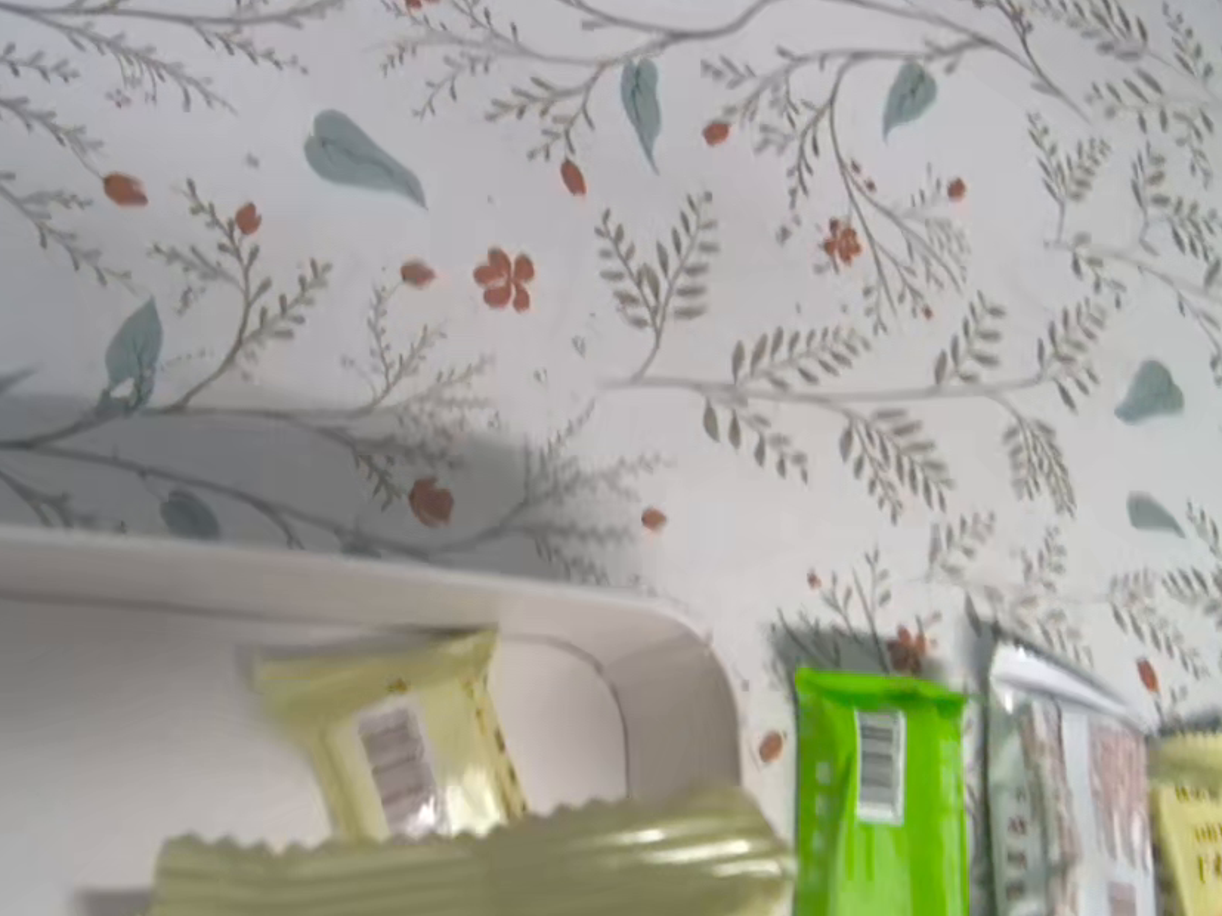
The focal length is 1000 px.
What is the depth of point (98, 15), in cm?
23.6
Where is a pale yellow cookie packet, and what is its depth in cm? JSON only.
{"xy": [386, 717], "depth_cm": 20.6}
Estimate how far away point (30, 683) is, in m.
0.20
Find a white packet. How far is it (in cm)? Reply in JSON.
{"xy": [1066, 748], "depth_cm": 25.7}
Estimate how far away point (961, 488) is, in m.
0.29
